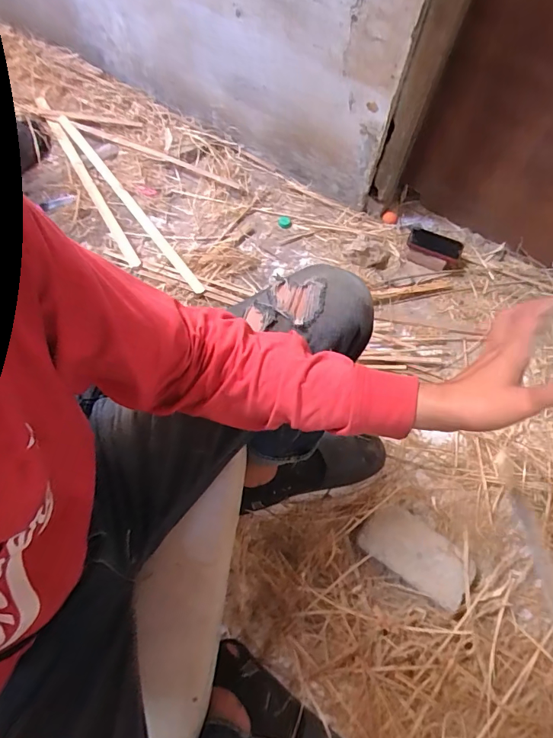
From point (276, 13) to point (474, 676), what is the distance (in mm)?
1343

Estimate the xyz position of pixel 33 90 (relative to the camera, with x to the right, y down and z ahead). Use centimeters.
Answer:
(-75.9, -86.8, 136.3)

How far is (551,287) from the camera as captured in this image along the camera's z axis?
3.607 ft

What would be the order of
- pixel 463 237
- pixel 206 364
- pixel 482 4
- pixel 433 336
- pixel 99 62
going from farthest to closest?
1. pixel 99 62
2. pixel 463 237
3. pixel 433 336
4. pixel 482 4
5. pixel 206 364

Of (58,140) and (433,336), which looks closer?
(433,336)

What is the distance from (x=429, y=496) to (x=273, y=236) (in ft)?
2.460

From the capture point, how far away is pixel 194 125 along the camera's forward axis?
4.250 feet

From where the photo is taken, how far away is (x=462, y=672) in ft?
2.460

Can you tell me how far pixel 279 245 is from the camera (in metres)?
1.159

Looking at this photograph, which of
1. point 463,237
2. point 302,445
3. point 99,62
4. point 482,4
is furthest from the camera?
point 99,62

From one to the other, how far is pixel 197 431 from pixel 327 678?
537 mm

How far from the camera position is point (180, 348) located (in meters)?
0.416

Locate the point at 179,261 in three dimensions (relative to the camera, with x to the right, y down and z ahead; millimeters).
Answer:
(-245, -272, 1106)

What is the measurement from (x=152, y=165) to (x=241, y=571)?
1074 millimetres

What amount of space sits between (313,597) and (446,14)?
1097 millimetres

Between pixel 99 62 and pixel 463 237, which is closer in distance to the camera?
pixel 463 237

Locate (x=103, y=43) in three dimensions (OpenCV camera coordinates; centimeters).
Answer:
(-51.2, -96.0, 129.3)

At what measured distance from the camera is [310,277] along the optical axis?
49.8 cm

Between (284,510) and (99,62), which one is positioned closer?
(284,510)

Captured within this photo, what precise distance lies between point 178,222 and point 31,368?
3.120ft

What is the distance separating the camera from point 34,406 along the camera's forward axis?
33.4 centimetres

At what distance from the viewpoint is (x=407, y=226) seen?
3.897 feet

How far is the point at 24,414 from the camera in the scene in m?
0.326
